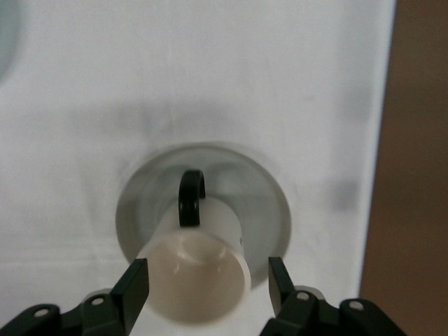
how far forward must the claw go to be level with the mug
(1) 5 centimeters (2) 3 centimeters (3) 10 centimeters (4) 7 centimeters
(3) 10 centimeters
From the wrist cam's point of view, where is the round gray plate located at x=236, y=180 relative to the gripper's aim, horizontally and vertically?
(1) left by 2 centimeters / down by 4 centimeters (2) left by 2 centimeters / up by 4 centimeters (3) right by 2 centimeters / up by 4 centimeters (4) right by 2 centimeters / down by 4 centimeters
(3) right by 2 centimeters / up by 4 centimeters
Estimate the vertical offset, in the gripper frame, from the end-effector axis to the mug.
(1) down by 5 centimeters (2) up by 5 centimeters
(1) down by 5 centimeters
If the gripper were to line up with the mug, would it shift left or right?
(1) left (2) right
(1) left
